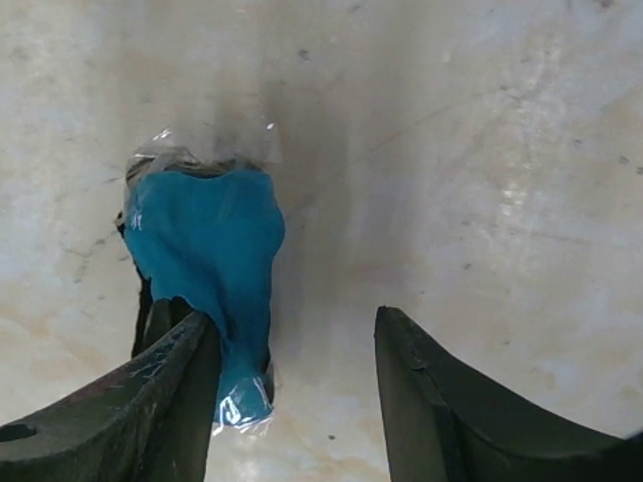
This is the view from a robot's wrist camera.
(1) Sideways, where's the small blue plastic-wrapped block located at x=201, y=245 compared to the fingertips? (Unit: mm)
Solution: left: 23 mm
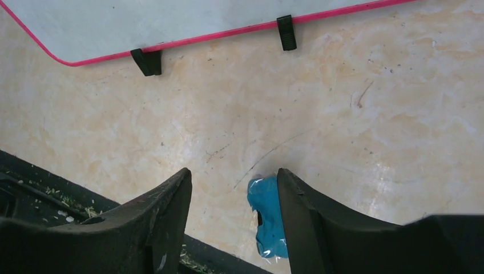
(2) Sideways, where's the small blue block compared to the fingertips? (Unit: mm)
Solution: right: 27 mm
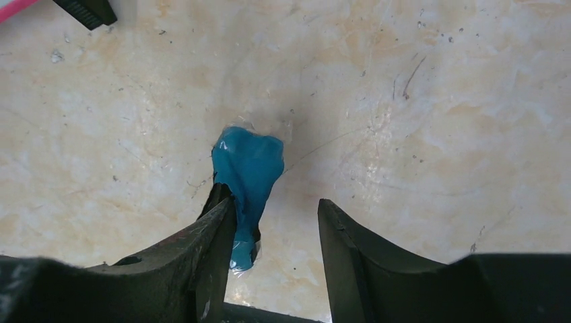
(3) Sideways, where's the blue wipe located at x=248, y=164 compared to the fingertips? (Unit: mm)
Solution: left: 15 mm
